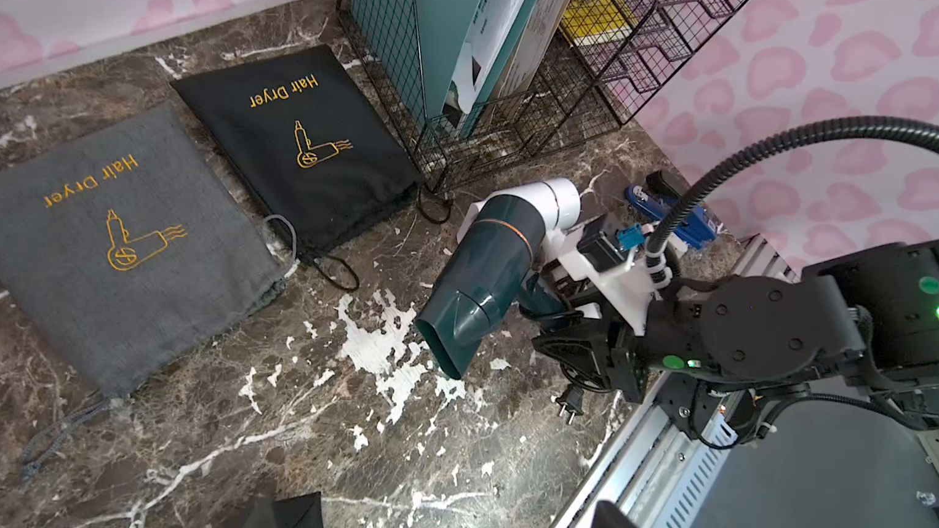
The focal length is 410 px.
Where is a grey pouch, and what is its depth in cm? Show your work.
Pixel: (115, 236)
Opposite edges: (55, 150), (192, 346)
Apparent span = √((192 - 55)² + (346 - 150)²) = 239 px
True span ≈ 24.1 cm
Distance = focal length × true span / apparent span = 410 × 24.1 / 239 = 41.3 cm
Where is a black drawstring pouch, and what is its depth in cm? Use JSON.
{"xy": [315, 157], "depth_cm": 50.7}
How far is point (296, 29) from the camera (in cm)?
57.4
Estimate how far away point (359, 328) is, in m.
0.461
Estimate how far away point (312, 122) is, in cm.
51.9
